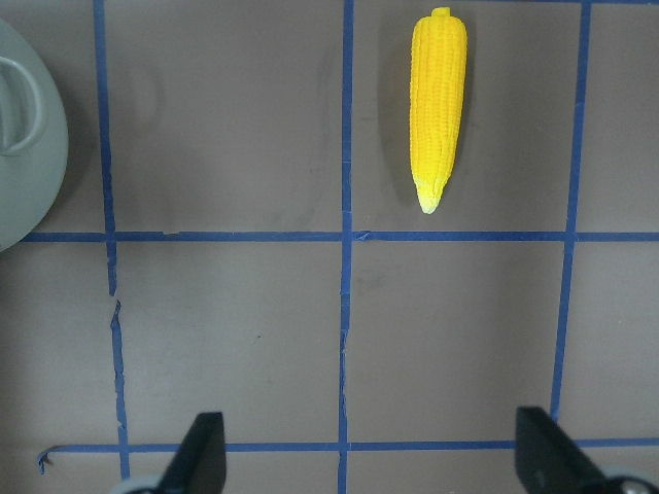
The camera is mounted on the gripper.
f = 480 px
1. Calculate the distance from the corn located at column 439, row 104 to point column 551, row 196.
I get 16.5 cm.
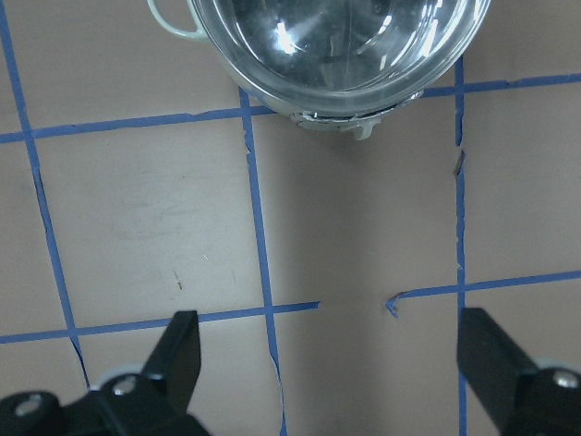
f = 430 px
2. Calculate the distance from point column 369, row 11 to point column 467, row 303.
I get 36.0 cm.
